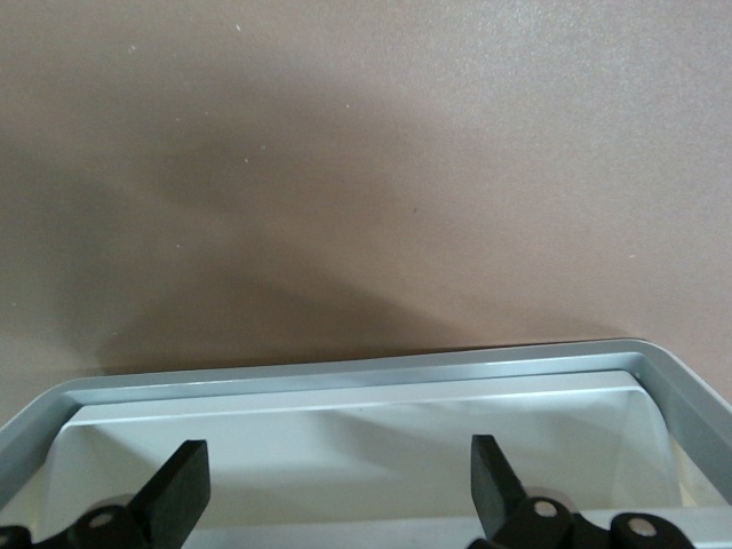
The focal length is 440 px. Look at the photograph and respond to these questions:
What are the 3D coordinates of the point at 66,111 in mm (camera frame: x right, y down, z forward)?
(-115, -64, 166)

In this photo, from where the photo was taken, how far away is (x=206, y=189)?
0.580ft

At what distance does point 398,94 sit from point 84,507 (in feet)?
0.718

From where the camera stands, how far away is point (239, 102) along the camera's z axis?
162 mm

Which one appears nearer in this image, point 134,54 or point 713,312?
point 134,54

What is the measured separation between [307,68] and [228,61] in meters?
0.028

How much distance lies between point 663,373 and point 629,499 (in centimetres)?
5.7

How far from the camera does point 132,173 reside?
176mm

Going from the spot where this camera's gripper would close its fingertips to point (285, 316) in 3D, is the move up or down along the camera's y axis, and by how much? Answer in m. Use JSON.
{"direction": "up", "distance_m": 0.046}

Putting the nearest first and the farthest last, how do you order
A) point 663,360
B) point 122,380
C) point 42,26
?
point 42,26, point 663,360, point 122,380

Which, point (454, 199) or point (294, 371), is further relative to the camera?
point (294, 371)

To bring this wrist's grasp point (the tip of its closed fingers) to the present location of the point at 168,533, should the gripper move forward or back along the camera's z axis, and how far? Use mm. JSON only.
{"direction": "back", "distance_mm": 43}

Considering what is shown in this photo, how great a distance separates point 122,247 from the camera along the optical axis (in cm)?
19.0

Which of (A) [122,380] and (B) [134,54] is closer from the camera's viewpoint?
(B) [134,54]

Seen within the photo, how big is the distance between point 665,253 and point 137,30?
21.6 cm

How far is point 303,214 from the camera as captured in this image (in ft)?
0.589

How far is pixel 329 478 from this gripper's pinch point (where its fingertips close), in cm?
4.9

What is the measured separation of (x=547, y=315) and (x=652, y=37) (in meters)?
0.108

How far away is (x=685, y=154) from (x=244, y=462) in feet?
0.719

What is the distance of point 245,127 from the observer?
6.52 inches

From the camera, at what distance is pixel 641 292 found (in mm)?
186

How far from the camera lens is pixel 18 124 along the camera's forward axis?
170 millimetres

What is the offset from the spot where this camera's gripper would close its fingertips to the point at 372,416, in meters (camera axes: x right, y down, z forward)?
(0.012, -0.004, 0.025)

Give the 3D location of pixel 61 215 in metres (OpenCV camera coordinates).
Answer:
(-0.130, -0.027, 0.185)

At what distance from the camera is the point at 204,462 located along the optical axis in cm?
14.8

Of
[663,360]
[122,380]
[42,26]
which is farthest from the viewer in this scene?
[122,380]

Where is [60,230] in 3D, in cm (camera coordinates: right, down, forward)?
(-13.3, -2.1, 18.8)
